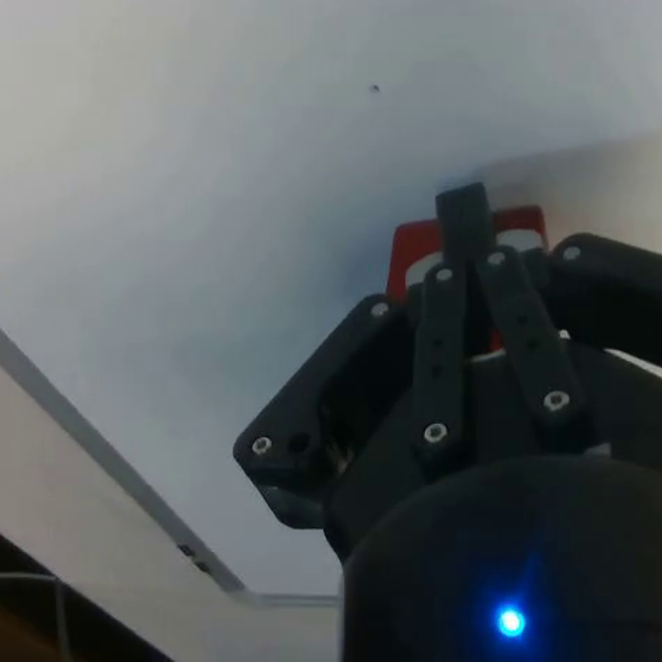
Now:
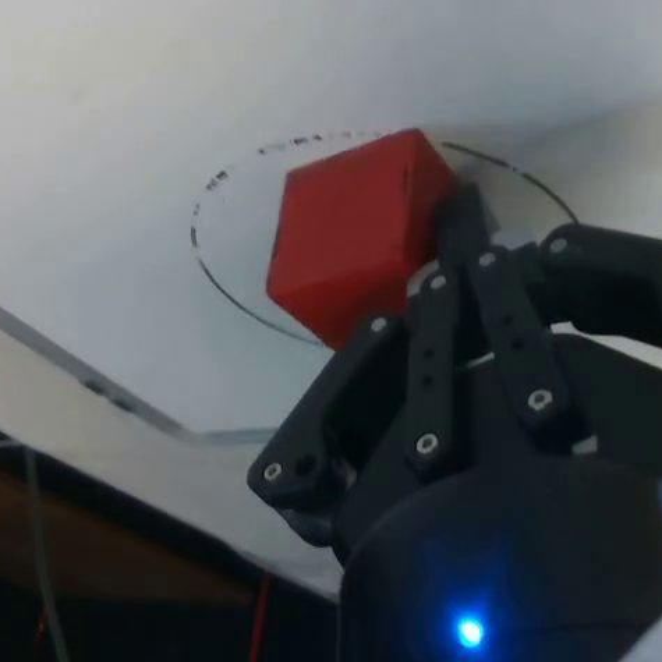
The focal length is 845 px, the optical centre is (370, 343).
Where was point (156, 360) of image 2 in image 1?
[258, 534]
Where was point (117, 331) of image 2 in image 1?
[239, 509]
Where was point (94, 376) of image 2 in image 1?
[191, 541]
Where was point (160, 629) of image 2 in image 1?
out of view
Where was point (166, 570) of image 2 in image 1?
out of view
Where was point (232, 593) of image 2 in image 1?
out of view
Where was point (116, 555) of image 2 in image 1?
out of view
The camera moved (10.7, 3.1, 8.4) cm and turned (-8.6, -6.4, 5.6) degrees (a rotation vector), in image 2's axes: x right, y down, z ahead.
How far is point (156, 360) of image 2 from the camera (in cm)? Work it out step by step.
Same point in image 1: (258, 534)
Lens distortion: small
Without the rotation = (258, 534) rotated by (8.6, 6.4, -5.6) degrees = (367, 408)
Parallax in x = 367 - 156 = 211 px
Pixels from centre = 367 - 370 = -3 px
Depth = (focal length × move right - pixels from centre × move ahead) / parallax = (845 × 10.7 - (-3) × 8.4) / 211 = (9041.5 - (-25.2)) / 211 = 9066.7 / 211 = 43.0 cm
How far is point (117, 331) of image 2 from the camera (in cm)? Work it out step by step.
Same point in image 1: (239, 509)
Lens distortion: small
Without the rotation = (239, 509) rotated by (8.6, 6.4, -5.6) degrees = (346, 386)
Parallax in x = 346 - 117 = 229 px
Pixels from centre = 346 - 370 = -24 px
Depth = (focal length × move right - pixels from centre × move ahead) / parallax = (845 × 10.7 - (-24) × 8.4) / 229 = (9041.5 - (-201.6)) / 229 = 9243.1 / 229 = 40.4 cm
